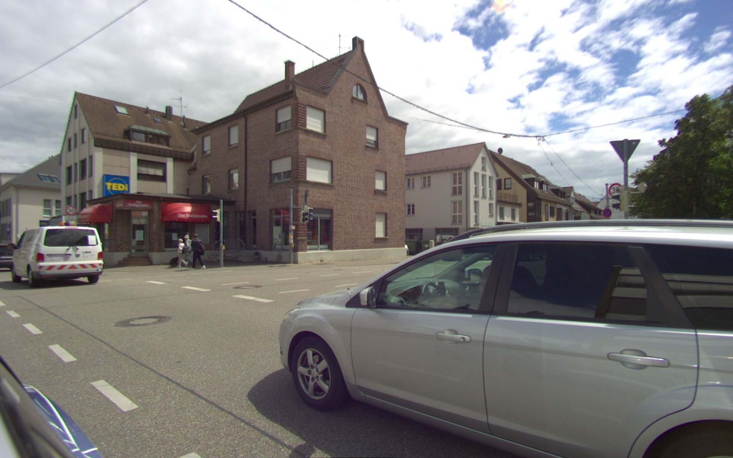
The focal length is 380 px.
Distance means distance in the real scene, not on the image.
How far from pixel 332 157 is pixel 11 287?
16.0m

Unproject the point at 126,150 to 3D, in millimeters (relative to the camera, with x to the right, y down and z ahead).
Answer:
(-21558, -6892, 35002)

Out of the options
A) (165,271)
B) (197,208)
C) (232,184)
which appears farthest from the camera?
(232,184)

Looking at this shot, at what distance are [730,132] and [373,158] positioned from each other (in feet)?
104

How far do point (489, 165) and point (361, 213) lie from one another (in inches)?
735

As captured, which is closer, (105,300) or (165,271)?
(105,300)

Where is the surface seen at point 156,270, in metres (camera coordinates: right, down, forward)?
(-10.46, 2.14, 19.52)

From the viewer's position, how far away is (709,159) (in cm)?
3494

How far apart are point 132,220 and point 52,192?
36.3 m

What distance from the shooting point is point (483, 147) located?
122 ft

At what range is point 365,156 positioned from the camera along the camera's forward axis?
25986mm

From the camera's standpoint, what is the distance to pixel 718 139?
34.8 meters

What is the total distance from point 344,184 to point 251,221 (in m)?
6.64

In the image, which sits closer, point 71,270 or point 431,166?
point 71,270

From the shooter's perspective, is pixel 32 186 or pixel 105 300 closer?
pixel 105 300

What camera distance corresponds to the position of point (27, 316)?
7.18m

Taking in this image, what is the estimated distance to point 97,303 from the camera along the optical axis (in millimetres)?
8519

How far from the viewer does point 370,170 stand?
2632 centimetres

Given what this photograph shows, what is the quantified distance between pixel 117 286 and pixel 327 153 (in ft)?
45.7

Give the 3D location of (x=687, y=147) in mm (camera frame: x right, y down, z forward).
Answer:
(28633, -6853, 33415)

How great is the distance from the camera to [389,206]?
91.7 feet

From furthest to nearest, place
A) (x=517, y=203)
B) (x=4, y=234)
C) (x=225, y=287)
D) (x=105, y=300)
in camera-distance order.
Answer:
(x=4, y=234) → (x=517, y=203) → (x=225, y=287) → (x=105, y=300)

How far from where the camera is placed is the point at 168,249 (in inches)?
1036
